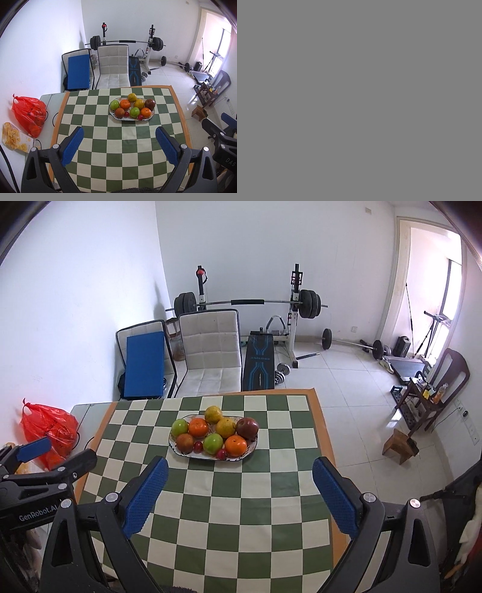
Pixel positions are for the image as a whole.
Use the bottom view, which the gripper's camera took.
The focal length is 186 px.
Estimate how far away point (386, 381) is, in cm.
182.1
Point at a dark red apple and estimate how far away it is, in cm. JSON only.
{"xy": [247, 428], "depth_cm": 52.3}
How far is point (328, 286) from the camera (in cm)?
176.6
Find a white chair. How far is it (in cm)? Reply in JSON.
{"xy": [209, 351], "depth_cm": 125.2}
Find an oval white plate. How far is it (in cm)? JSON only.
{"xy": [250, 451], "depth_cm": 52.0}
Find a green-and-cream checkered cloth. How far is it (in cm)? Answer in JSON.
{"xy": [234, 508], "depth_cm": 43.5}
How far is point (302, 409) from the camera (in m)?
0.65
